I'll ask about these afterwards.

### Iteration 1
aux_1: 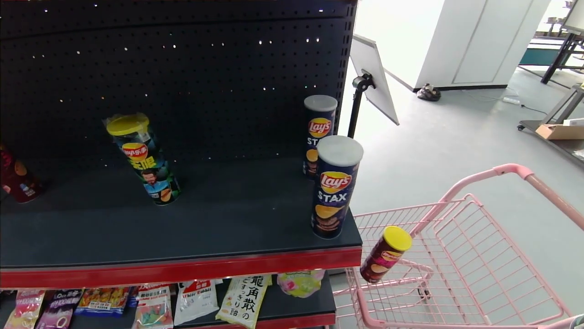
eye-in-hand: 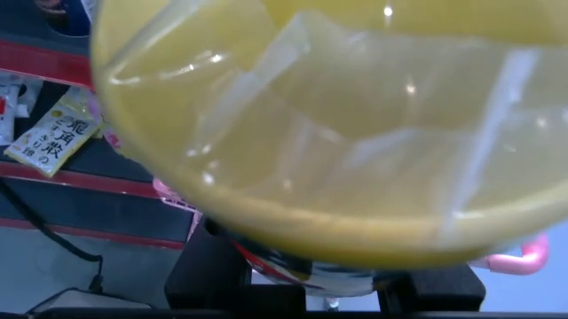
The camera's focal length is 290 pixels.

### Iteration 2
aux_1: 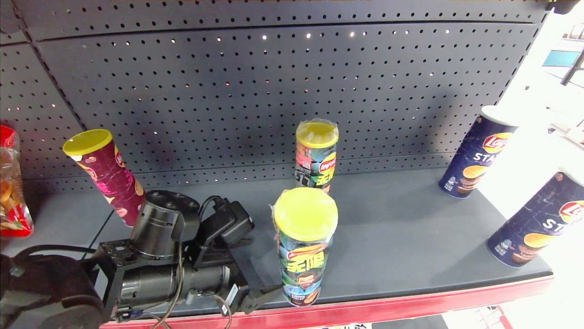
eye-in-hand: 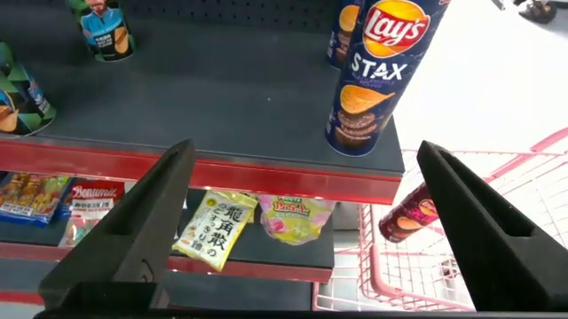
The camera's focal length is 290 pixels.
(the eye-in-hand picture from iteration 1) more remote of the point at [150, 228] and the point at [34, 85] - the point at [150, 228]
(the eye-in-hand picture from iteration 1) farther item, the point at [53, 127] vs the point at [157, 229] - the point at [157, 229]
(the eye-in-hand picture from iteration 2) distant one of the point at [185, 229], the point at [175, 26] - the point at [185, 229]
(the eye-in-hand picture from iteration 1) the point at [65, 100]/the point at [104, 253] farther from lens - the point at [104, 253]
